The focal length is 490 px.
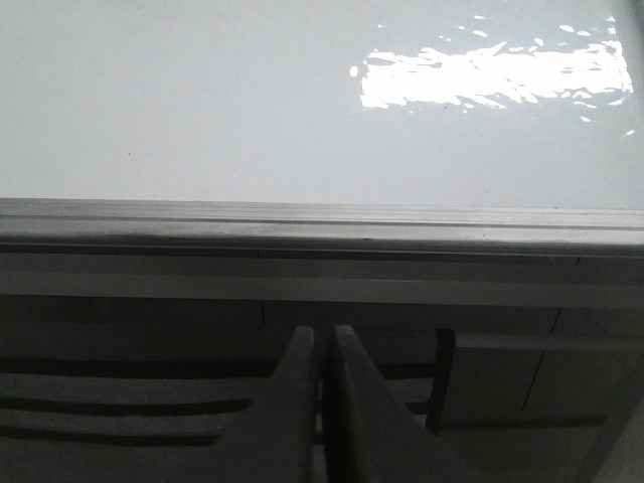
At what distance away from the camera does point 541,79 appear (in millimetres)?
250

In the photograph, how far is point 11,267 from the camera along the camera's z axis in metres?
0.26

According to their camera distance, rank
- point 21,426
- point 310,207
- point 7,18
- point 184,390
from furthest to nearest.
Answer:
1. point 21,426
2. point 184,390
3. point 7,18
4. point 310,207

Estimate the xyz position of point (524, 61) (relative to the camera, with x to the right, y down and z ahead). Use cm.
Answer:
(10.2, -8.0, 25.2)

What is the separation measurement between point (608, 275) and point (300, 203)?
15.5cm

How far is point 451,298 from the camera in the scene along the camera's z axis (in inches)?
10.47

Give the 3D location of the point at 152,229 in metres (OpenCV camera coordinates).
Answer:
(-0.082, 0.004, 0.240)

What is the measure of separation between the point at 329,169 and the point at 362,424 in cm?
18.1

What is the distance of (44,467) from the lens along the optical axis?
0.45 metres

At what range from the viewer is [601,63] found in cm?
25.0

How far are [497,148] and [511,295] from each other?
7.8cm

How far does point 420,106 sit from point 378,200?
0.173 feet

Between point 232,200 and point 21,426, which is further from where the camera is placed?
point 21,426

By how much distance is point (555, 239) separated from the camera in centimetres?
23.3

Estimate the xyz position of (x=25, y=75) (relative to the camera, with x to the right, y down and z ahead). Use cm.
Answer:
(-15.3, -7.5, 25.8)

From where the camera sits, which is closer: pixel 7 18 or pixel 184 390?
pixel 7 18

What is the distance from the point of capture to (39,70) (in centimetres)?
25.9

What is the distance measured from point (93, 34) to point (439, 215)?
0.20m

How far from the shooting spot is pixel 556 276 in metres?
0.25

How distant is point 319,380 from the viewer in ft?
0.32

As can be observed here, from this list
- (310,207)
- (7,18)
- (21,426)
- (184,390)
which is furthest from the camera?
(21,426)

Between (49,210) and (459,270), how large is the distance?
20.3 cm

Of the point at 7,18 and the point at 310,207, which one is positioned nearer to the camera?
the point at 310,207
